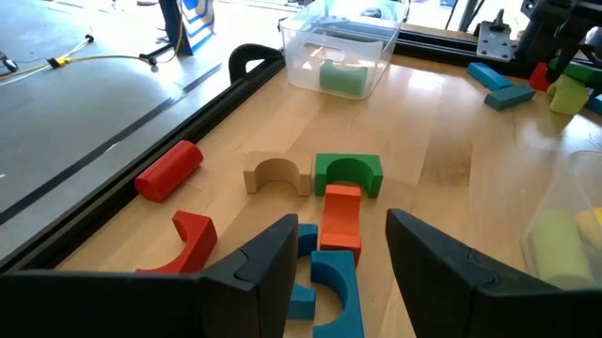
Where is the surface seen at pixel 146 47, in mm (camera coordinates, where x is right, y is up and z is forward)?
(-1389, 1100, 2661)

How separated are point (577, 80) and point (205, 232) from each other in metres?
0.511

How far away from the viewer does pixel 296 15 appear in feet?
1.400

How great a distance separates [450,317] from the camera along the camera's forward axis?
2.54 inches

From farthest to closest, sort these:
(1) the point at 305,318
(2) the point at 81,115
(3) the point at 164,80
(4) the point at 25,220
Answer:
(3) the point at 164,80
(2) the point at 81,115
(4) the point at 25,220
(1) the point at 305,318

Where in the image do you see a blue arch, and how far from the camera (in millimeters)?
(335, 287), 218 millimeters

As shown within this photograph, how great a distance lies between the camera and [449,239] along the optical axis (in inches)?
3.06

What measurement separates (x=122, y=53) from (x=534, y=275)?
122.40 inches

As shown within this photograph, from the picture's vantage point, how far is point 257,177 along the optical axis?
11.29 inches

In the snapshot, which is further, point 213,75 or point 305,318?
point 213,75

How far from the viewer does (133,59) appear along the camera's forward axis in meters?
2.496

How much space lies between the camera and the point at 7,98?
6.711 ft

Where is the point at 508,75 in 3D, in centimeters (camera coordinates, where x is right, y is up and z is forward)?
(32.7, 15.4, 48.1)

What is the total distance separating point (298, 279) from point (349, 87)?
27.1 cm

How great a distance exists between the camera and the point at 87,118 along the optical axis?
6.241 ft

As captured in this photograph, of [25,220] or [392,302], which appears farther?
[25,220]

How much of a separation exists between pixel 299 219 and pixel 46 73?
2.937 meters

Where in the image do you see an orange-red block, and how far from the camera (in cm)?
(340, 221), 25.0 cm

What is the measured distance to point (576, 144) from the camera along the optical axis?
35.8 cm
